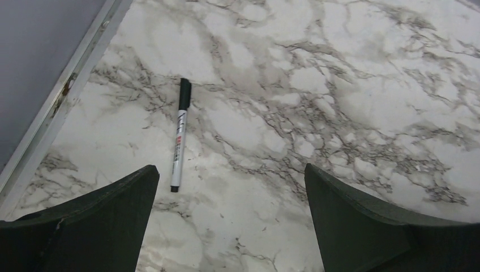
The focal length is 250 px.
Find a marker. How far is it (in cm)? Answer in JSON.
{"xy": [185, 86], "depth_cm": 30.9}
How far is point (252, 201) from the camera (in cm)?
30.7
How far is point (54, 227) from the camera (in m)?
0.065
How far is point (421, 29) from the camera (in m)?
0.391
